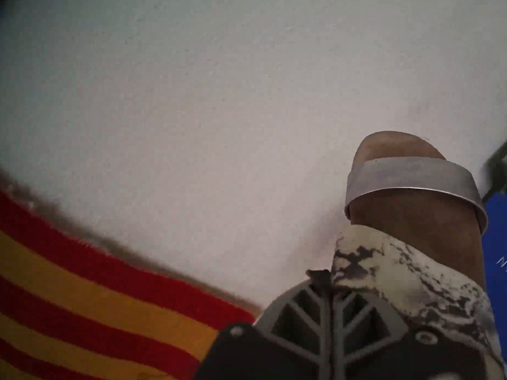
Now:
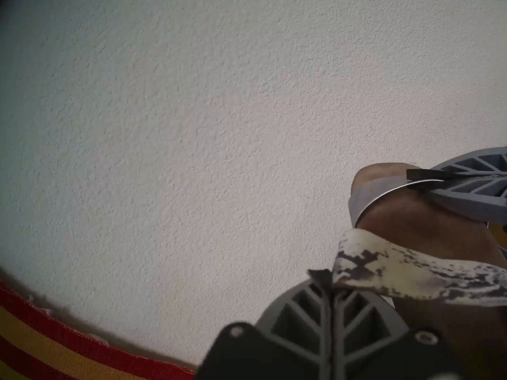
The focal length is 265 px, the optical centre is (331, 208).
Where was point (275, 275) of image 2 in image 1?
[313, 183]
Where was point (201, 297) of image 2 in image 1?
[229, 198]
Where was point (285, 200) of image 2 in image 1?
[339, 91]
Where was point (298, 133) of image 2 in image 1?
[364, 14]
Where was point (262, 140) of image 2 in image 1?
[327, 12]
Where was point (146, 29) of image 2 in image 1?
out of view
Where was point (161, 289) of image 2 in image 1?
[184, 182]
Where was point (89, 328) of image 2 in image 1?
[81, 232]
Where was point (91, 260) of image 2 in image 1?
[98, 134]
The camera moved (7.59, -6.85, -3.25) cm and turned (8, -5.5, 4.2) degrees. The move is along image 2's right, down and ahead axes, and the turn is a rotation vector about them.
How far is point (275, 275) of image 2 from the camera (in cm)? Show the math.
Same point in image 1: (313, 183)
Lens distortion: small
Without the rotation = (313, 183) rotated by (-8, 5.5, -4.2) degrees = (338, 221)
Parallax in x = 338 - 275 = 63 px
Pixels from centre = 338 - 331 = 7 px
Depth = (focal length · move right - pixels from centre · move ahead) / parallax = (265 · 7.59 - 7 · (-3.25)) / 63 = (2011.35 - (-22.75)) / 63 = 2034.1 / 63 = 32.3 cm
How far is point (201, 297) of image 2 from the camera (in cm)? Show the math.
Same point in image 1: (229, 198)
Lens distortion: too large to triangulate
Depth ≈ 28.8 cm
